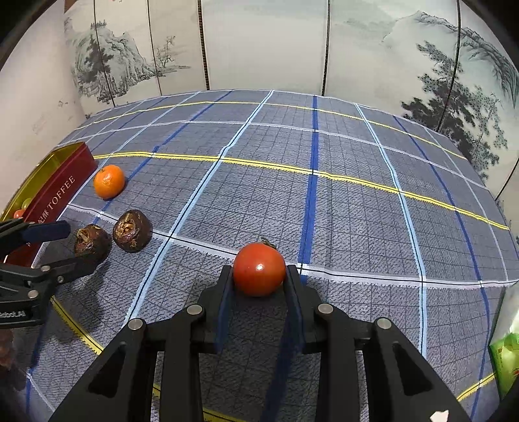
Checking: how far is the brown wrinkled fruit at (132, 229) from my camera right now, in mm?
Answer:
Roughly 134 millimetres
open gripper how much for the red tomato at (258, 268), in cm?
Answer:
Roughly 2.9 centimetres
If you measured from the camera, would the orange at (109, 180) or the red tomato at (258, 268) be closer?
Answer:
The red tomato
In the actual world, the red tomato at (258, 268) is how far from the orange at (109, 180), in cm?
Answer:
Roughly 18.7 centimetres
